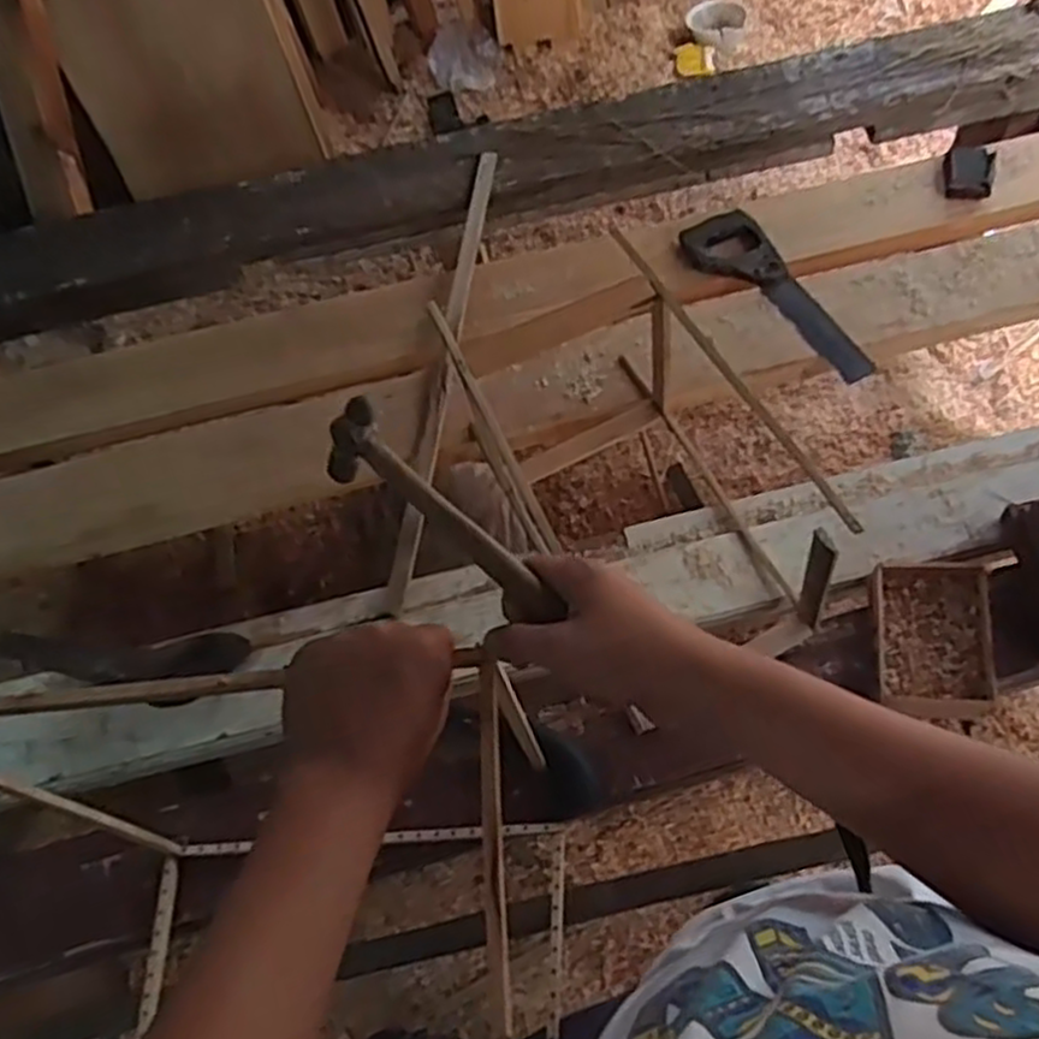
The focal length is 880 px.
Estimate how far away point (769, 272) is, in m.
1.113
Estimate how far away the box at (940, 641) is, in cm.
92.6
